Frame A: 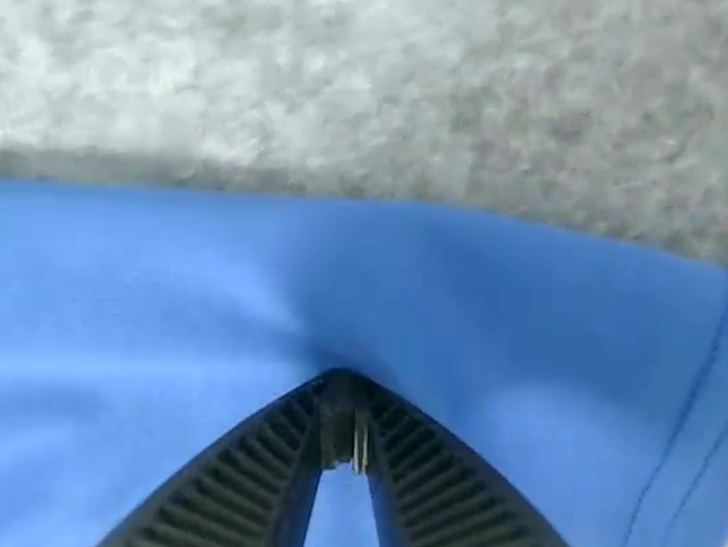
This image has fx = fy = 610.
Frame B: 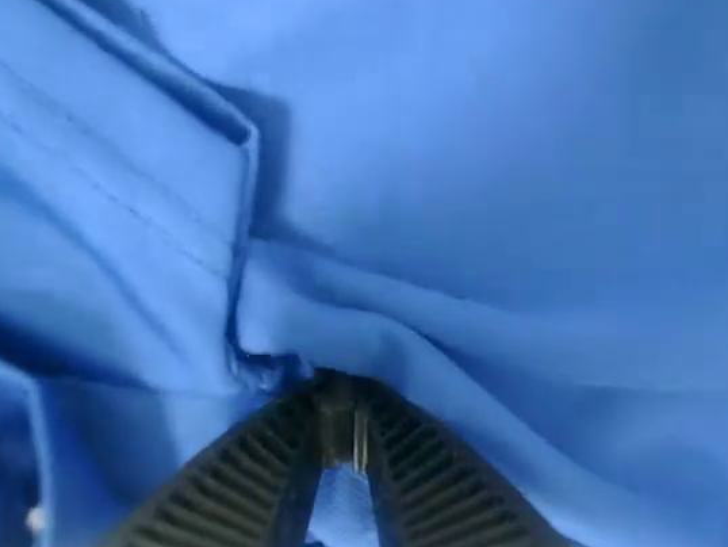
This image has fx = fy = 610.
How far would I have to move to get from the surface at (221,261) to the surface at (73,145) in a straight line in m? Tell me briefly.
Approximately 0.035 m.
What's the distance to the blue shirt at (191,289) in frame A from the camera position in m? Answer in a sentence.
It's 0.118 m away.
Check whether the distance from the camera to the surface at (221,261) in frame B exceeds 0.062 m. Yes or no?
yes
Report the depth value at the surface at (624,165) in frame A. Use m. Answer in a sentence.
That's 0.109 m.
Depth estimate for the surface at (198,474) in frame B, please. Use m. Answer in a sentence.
The depth is 0.093 m.
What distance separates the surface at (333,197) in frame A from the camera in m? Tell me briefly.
0.114 m, roughly.
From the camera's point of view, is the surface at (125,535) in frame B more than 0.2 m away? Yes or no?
no
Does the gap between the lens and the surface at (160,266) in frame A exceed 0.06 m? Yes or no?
yes
